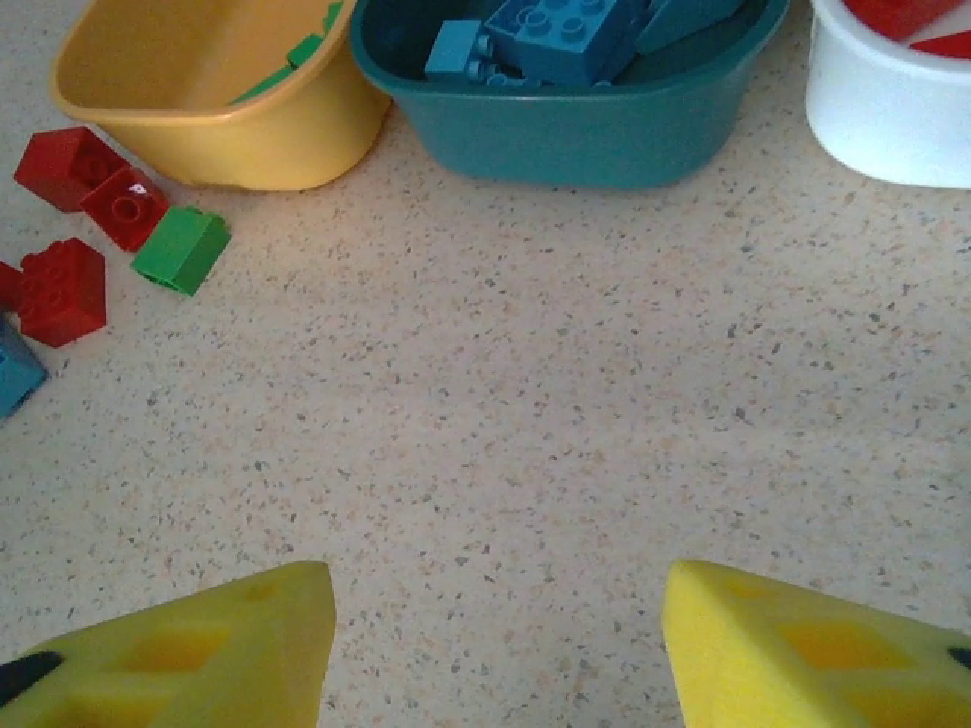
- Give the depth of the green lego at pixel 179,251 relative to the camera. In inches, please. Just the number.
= 11.3
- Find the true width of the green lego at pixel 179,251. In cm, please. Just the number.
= 3.5
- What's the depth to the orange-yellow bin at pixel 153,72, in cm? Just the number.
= 32.9
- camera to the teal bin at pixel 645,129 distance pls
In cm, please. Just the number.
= 20.9
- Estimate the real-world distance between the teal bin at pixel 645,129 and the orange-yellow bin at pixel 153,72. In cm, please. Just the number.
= 28.3
